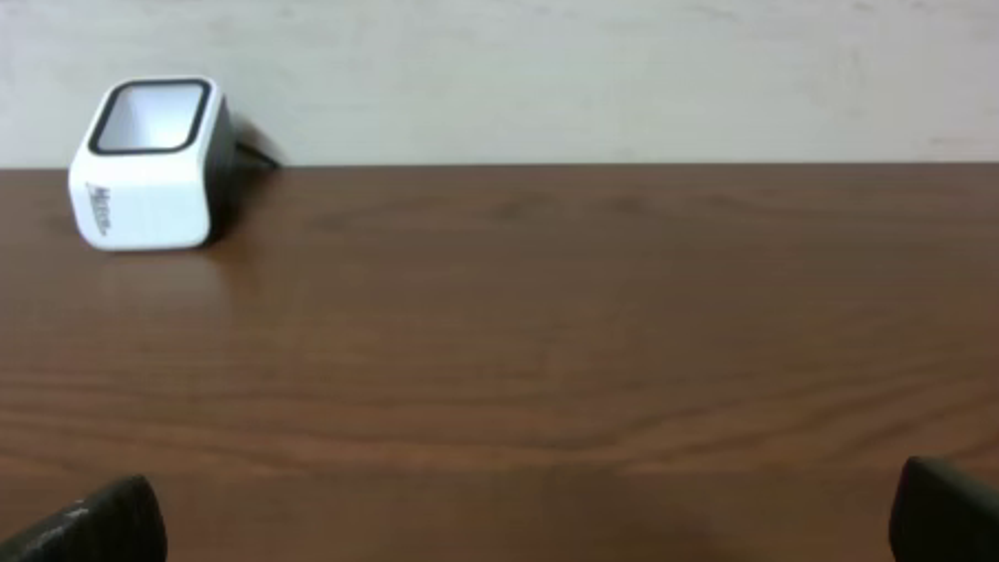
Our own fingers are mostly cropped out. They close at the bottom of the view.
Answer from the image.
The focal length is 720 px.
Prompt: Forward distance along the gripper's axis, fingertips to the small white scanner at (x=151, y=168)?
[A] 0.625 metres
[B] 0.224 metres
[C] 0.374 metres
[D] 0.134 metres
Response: [C]

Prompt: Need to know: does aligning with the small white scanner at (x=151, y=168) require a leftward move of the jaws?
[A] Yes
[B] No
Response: [A]

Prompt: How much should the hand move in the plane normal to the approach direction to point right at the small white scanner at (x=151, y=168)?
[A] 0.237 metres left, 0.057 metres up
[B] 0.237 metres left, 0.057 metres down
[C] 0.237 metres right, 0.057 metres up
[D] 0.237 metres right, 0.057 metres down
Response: [B]

